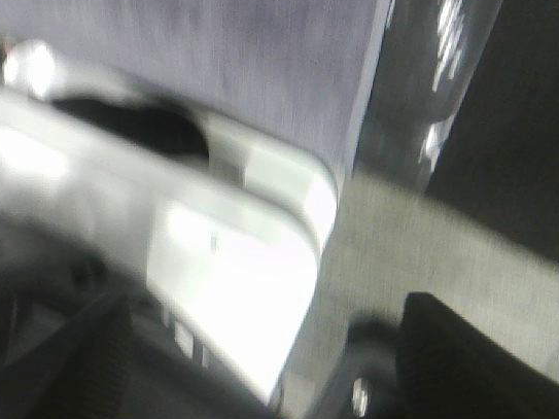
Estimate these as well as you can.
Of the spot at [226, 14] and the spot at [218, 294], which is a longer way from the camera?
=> My answer is the spot at [218, 294].
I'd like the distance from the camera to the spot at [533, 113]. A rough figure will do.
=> Maybe 23 cm.
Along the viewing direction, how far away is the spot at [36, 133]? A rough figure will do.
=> About 49 cm.
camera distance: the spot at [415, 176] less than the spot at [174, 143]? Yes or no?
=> Yes
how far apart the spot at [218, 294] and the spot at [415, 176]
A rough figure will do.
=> It comes to 31 cm.
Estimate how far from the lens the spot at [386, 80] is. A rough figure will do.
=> I'd estimate 23 cm.
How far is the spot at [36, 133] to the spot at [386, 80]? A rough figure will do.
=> The distance is about 38 cm.
